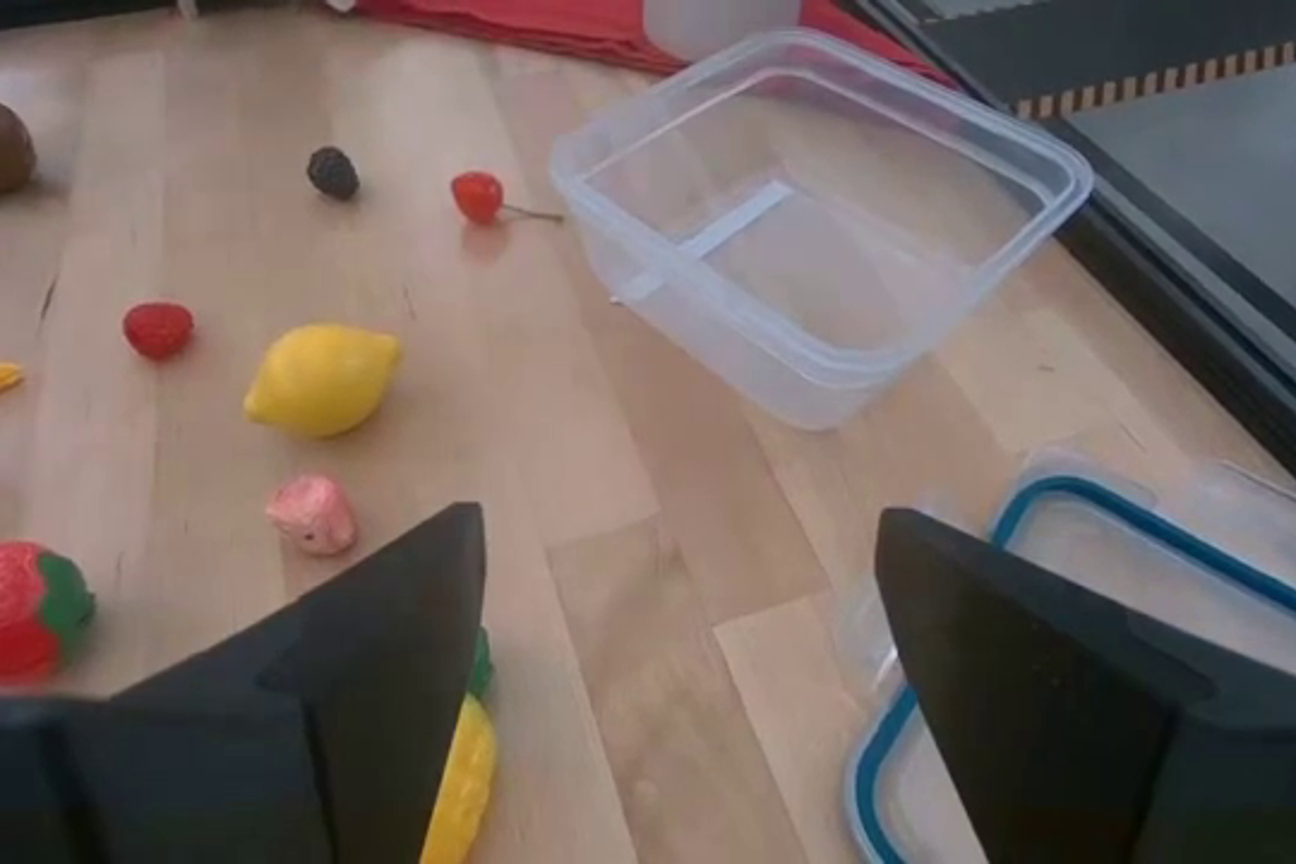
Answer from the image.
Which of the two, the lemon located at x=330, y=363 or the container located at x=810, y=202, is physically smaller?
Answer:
The lemon
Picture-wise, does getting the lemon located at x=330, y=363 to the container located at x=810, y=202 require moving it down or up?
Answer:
Up
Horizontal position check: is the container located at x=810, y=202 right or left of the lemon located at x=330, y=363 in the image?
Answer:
Right
